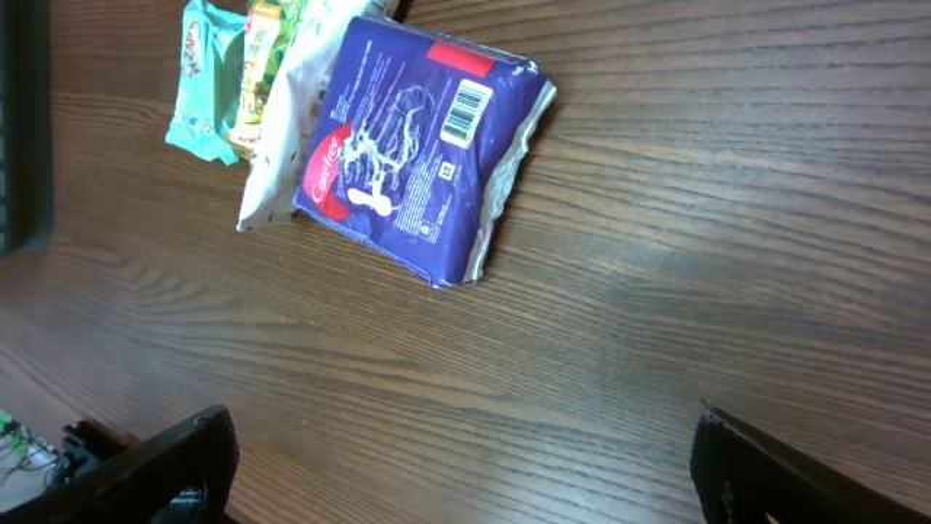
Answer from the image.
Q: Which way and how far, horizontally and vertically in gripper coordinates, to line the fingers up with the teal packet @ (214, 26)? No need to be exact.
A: You'd move 19 centimeters left and 8 centimeters up.
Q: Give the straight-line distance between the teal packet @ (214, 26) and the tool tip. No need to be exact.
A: 39 centimeters.
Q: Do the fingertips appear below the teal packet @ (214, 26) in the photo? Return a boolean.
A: True.
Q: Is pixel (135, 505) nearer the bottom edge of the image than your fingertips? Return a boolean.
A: True.
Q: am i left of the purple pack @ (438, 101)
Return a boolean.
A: False
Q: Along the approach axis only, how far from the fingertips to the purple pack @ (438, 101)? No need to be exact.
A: 19 centimeters.
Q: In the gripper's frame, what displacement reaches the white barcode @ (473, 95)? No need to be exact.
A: 1 centimeter right; 5 centimeters up; 18 centimeters forward.
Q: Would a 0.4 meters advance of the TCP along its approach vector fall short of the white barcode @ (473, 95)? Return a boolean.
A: False
